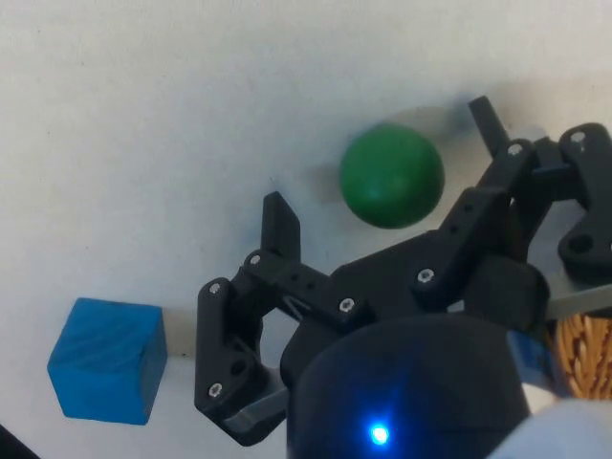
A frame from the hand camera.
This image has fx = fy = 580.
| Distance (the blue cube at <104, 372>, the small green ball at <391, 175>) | 19.0 cm. |
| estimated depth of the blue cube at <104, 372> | 30.9 cm. |
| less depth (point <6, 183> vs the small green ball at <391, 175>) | The small green ball at <391, 175>. |
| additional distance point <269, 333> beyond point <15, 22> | 12.0 cm. |
